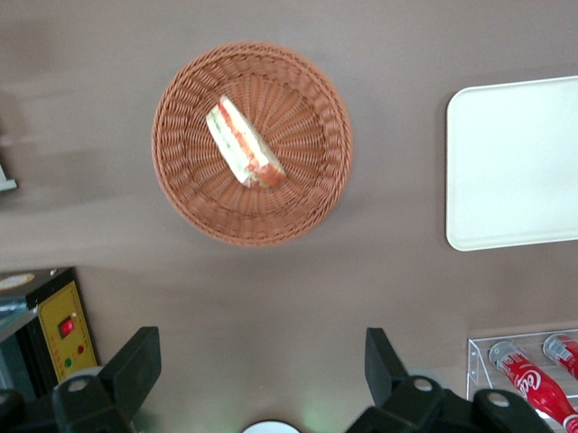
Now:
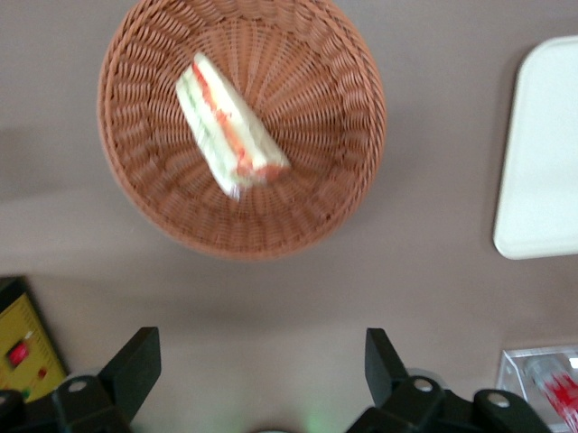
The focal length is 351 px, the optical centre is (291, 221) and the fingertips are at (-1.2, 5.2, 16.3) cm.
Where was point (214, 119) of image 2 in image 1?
[233, 136]
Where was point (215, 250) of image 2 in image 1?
[229, 237]
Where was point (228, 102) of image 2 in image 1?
[243, 125]
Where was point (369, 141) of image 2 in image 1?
[342, 155]
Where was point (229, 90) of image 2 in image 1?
[244, 119]
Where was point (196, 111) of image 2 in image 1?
[220, 132]
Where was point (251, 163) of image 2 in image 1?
[258, 163]
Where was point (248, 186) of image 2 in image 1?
[256, 180]
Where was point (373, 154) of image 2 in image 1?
[345, 164]
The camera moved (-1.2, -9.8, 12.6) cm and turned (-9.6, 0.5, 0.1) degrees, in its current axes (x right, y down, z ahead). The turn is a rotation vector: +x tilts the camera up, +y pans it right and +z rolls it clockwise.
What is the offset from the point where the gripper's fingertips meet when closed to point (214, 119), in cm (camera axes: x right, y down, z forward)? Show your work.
Match in image 1: (233, 136)
Lens distortion: small
Corrected for the turn = (233, 136) rotated by (9.6, -0.5, -0.1) degrees = (226, 70)
Parallax in y = 70 - 119 = -49 px
Pixels from centre = 70 - 221 = -151 px
Depth = (focal length × move down - pixels from centre × move ahead) / parallax = (351 × (-9.8) - (-151) × 12.6) / (-49) = (-3439.8 - (-1902.6)) / (-49) = -1537.2 / (-49) = 31.4 cm
Right of the camera = (x - centre x) × depth / focal length = (214 - 291) × 31.4 / 351 = -6.9 cm
Down from the camera = (y - centre y) × depth / focal length = (119 - 221) × 31.4 / 351 = -9.1 cm
Offset = (right, down, depth) - fingertips = (-6.9, -9.1, 31.4) - (-1.2, 5.2, 16.3) = (-5.7, -14.3, 15.1) cm
Between the fingers? no
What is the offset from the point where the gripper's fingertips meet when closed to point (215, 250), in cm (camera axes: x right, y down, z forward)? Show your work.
Match in image 1: (229, 237)
Lens distortion: small
Corrected for the turn = (229, 237) rotated by (9.6, -0.5, -0.1) degrees = (225, 178)
Parallax in y = 178 - 250 = -72 px
Pixels from centre = 178 - 221 = -43 px
Depth = (focal length × move down - pixels from centre × move ahead) / parallax = (351 × (-9.8) - (-43) × 12.6) / (-72) = (-3439.8 - (-541.8)) / (-72) = -2898 / (-72) = 40.2 cm
Right of the camera = (x - centre x) × depth / focal length = (215 - 291) × 40.2 / 351 = -8.7 cm
Down from the camera = (y - centre y) × depth / focal length = (250 - 221) × 40.2 / 351 = 3.3 cm
Offset = (right, down, depth) - fingertips = (-8.7, 3.3, 40.2) - (-1.2, 5.2, 16.3) = (-7.5, -1.9, 23.9) cm
Between the fingers? no
